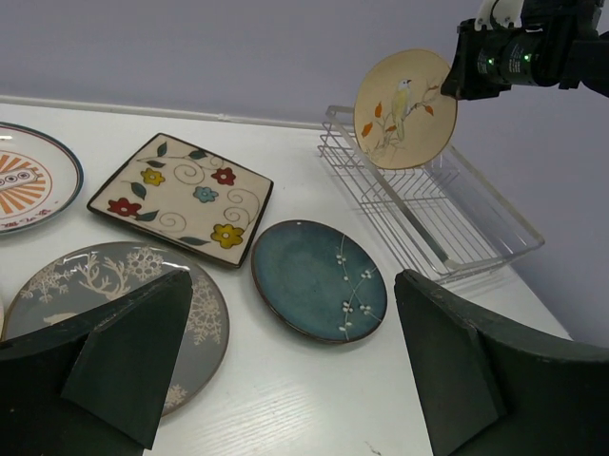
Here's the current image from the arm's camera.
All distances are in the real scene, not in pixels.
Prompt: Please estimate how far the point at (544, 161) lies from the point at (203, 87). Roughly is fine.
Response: about 717 millimetres

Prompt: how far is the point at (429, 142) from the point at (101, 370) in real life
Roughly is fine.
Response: about 601 millimetres

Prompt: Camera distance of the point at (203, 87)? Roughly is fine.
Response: about 707 millimetres

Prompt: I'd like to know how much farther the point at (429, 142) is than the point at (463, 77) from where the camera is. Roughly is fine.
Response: about 118 millimetres

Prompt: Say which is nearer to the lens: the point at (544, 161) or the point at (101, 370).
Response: the point at (101, 370)

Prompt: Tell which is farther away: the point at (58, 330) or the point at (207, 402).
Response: the point at (207, 402)

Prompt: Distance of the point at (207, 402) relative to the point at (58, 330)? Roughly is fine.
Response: about 338 millimetres

